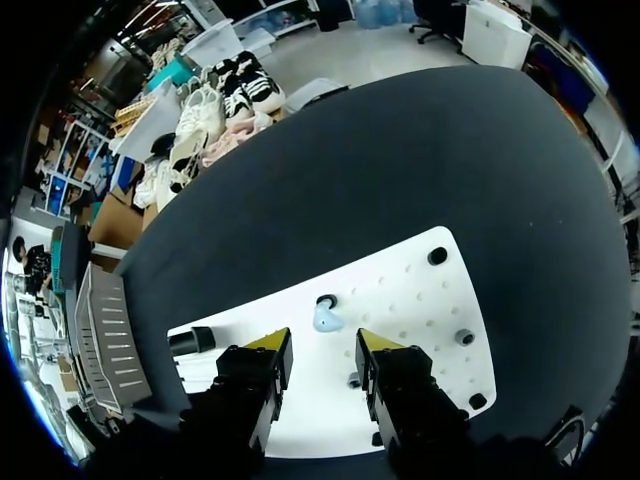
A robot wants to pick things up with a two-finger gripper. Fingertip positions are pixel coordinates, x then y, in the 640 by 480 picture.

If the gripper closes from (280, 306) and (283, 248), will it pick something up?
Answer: No

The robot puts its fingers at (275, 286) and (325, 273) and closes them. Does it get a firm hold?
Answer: No

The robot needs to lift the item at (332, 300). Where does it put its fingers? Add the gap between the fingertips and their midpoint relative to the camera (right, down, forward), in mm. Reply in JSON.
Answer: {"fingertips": [[306, 318], [359, 299]], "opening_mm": 38, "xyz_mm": [5, 38, 135]}

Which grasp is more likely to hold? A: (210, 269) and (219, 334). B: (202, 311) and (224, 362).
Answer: B

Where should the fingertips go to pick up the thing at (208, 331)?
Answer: [[207, 305], [222, 367]]

